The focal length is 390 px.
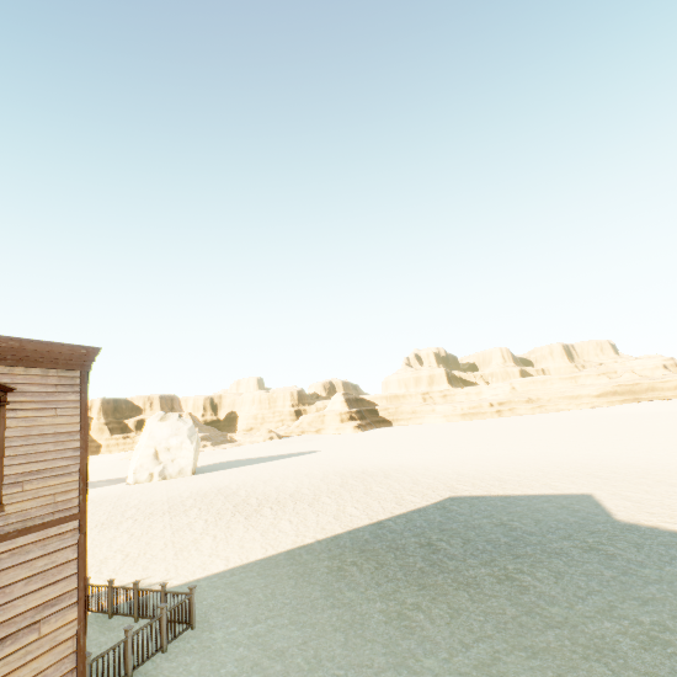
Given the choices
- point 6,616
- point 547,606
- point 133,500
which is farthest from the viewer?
point 133,500

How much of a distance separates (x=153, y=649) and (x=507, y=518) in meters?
14.0

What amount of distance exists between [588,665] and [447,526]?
9276 millimetres

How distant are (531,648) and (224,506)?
803 inches

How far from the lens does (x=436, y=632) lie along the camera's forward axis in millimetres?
9144

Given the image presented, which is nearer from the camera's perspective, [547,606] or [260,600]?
[547,606]

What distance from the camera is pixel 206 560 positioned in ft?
49.8

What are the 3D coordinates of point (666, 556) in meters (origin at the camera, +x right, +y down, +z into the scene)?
(9.70, 6.54, 12.06)

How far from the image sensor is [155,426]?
43137 mm

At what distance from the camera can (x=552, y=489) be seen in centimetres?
2140

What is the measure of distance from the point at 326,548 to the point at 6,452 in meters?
12.0

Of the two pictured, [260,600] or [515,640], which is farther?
[260,600]

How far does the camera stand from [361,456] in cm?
4448

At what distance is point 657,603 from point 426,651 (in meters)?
5.79

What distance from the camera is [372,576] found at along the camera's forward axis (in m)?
12.4

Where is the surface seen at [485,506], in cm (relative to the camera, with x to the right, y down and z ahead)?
(703, 818, 1925)

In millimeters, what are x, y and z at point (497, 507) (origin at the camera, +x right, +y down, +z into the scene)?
(7458, 8060, 18841)

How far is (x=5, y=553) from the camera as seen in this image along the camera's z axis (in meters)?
6.44

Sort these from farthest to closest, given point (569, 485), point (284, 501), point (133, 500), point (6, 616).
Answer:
point (133, 500) → point (284, 501) → point (569, 485) → point (6, 616)

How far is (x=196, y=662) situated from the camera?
28.5 feet

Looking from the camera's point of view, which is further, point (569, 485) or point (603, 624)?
point (569, 485)

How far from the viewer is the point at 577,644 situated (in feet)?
27.3

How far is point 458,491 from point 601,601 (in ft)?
43.2
